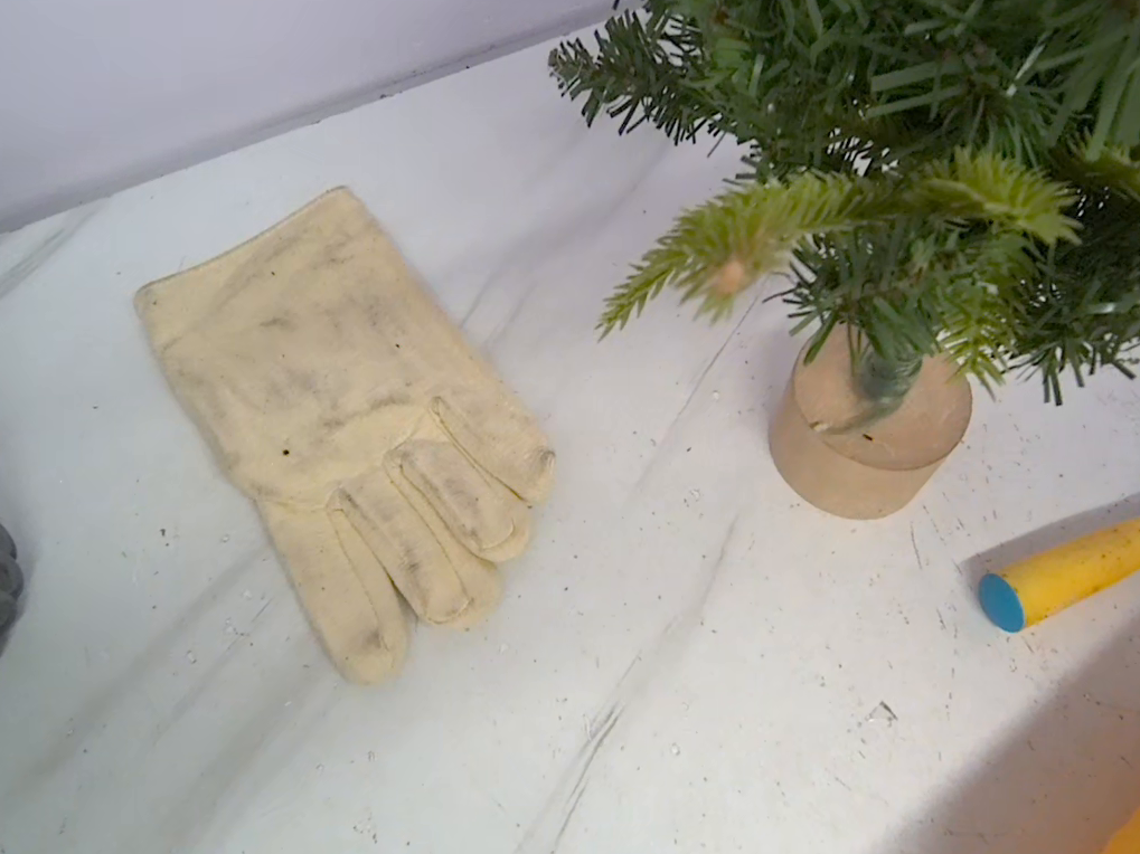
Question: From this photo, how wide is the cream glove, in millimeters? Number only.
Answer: 128

